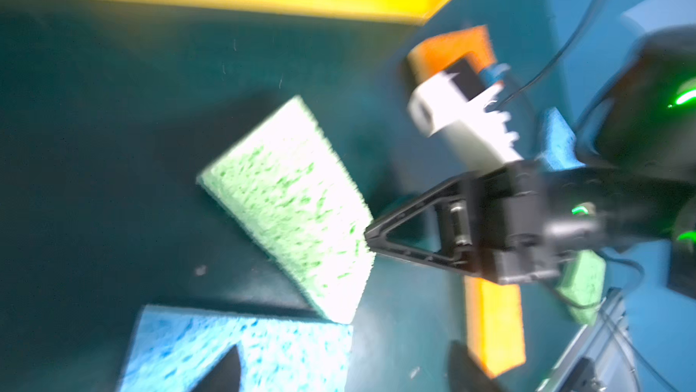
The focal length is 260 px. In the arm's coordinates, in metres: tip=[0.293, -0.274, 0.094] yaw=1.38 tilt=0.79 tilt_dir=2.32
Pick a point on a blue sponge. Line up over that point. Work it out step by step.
Blue sponge: pixel (294, 355)
Where the gripper would land: (272, 302)
Error right in the image ≈ 0.013 m
Error up in the image ≈ -0.030 m
Image right, in the arm's axes = (cos(yaw), sin(yaw)) = (cos(1.38), sin(1.38)) = (0.190, 0.982)
Image up, in the arm's axes = (-sin(yaw), cos(yaw)) = (-0.982, 0.190)
Move = error right * image right + error up * image up = 0.013 * (0.190, 0.982) + (-0.030) * (-0.982, 0.190) = (0.032, 0.007) m
New position = tip + move = (0.293, -0.274) + (0.032, 0.007) = (0.325, -0.267) m
Distance to move = sqrt(0.032^2 + 0.007^2) = 0.033 m
Lined up before moving (within 0.02 m)? 0.033 >= 0.02, so no
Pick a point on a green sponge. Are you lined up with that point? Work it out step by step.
Green sponge: pixel (278, 180)
Where the gripper would land: (272, 302)
Error right in the image ≈ -0.007 m (as if seen from straight overhead; perspective puts the point's pixel right of the landing spot)
Error up in the image ≈ 0.069 m
Image right, in the arm's axes = (cos(yaw), sin(yaw)) = (cos(1.38), sin(1.38)) = (0.190, 0.982)
Image up, in the arm's axes = (-sin(yaw), cos(yaw)) = (-0.982, 0.190)
Move = error right * image right + error up * image up = -0.007 * (0.190, 0.982) + 0.069 * (-0.982, 0.190) = (-0.069, 0.006) m
New position = tip + move = (0.293, -0.274) + (-0.069, 0.006) = (0.224, -0.268) m
Distance to move = sqrt((-0.069)^2 + 0.006^2) = 0.069 m
Lined up (within 0.02 m)? 0.069 >= 0.02, so no
